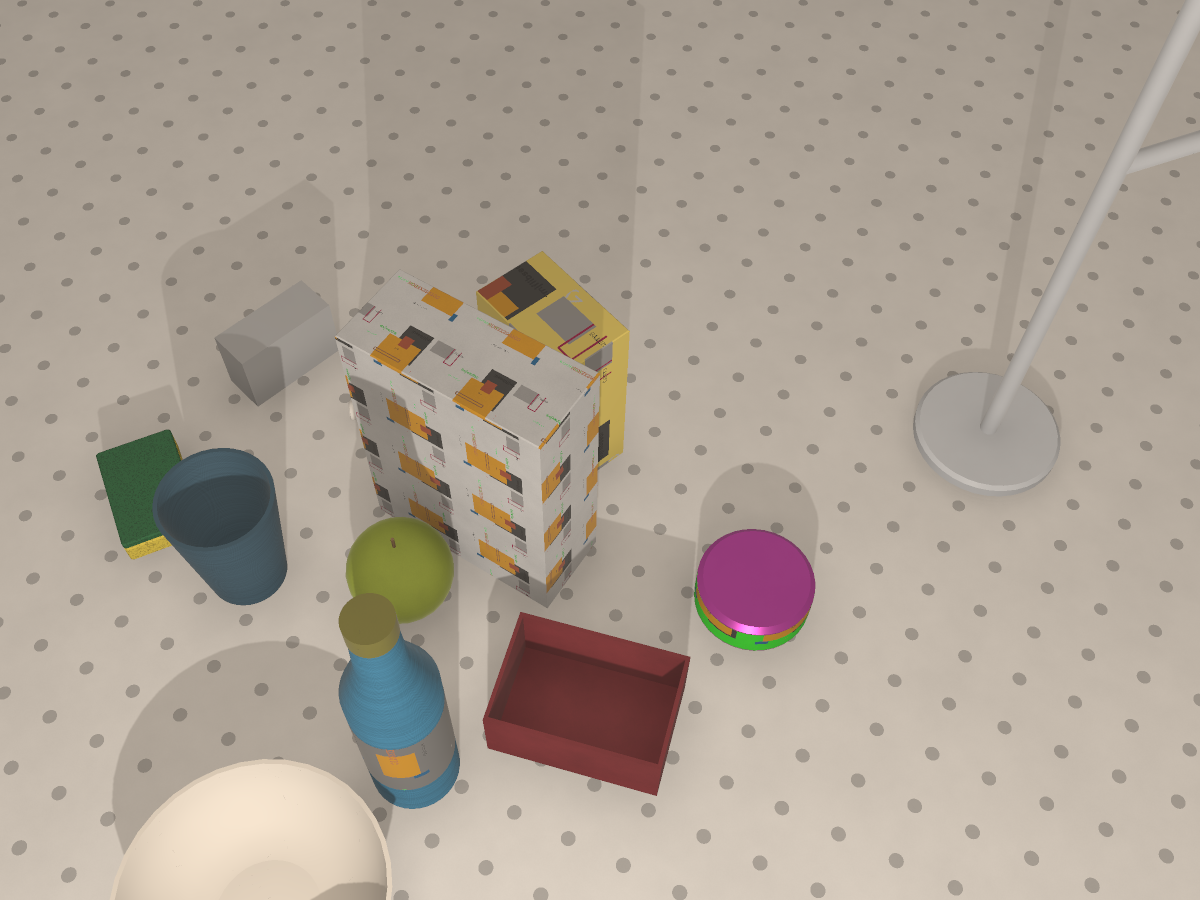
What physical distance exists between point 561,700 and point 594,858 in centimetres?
11.0

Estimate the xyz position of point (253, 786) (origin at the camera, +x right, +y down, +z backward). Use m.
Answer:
(-0.224, 0.217, -0.800)

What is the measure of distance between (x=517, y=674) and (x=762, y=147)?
57.7 cm

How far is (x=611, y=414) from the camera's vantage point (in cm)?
92.3

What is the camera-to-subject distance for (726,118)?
1196 millimetres

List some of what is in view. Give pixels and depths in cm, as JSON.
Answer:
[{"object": "can", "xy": [754, 589], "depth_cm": 88.1}, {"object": "box", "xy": [476, 433], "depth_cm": 76.1}]

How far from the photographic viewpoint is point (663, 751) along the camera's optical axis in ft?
2.609

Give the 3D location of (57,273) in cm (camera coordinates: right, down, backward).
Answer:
(-47.2, -15.3, -107.7)

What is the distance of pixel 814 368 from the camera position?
40.65 inches

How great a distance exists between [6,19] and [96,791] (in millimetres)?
837

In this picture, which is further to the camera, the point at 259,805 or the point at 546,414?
the point at 259,805

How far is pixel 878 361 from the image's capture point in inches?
40.84

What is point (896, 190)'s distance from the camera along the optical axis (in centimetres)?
114.6

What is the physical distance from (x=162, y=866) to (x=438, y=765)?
18.4 cm

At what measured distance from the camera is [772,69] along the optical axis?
1235 millimetres

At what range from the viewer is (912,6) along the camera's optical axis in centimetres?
129.2

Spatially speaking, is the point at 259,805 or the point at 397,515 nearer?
the point at 259,805

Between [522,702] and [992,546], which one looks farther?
[992,546]
